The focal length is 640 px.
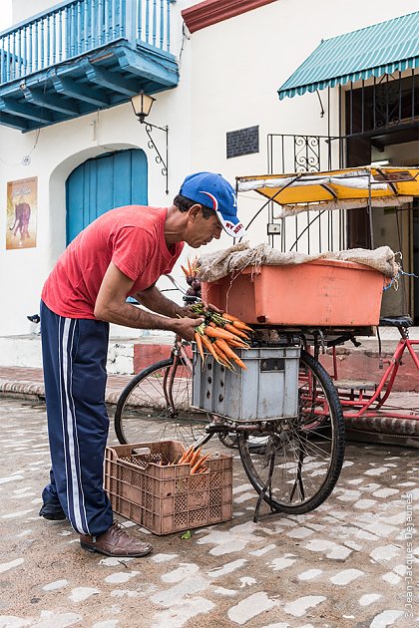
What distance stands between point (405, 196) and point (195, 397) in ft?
12.1

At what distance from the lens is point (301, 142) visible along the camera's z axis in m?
8.52

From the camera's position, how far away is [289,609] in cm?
230

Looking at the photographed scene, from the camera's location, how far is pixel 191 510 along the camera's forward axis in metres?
3.09

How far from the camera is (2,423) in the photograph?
6.41 m

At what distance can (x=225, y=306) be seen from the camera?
11.4 ft

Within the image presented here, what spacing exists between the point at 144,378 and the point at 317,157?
16.4 ft

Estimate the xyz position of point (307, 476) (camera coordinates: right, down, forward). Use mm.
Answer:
(580, 962, 3750)

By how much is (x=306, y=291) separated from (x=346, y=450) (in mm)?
2069

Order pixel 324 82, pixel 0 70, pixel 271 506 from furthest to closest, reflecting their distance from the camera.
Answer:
1. pixel 0 70
2. pixel 324 82
3. pixel 271 506

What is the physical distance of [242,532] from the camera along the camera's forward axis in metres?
3.10

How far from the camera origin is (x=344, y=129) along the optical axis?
8328mm

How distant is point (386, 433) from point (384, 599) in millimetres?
2782

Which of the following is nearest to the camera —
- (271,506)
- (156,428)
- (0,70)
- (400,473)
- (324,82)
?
(271,506)

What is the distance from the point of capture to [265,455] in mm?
3506

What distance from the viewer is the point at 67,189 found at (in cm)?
1212

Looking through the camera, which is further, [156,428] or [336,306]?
[156,428]

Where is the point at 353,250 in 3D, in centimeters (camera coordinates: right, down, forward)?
(80, -35, 352)

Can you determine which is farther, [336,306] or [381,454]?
[381,454]

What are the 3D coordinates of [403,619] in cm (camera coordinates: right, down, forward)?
(68, 107, 223)

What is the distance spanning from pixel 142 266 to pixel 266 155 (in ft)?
21.7

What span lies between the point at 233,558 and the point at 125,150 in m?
9.33

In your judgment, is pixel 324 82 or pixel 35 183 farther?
pixel 35 183
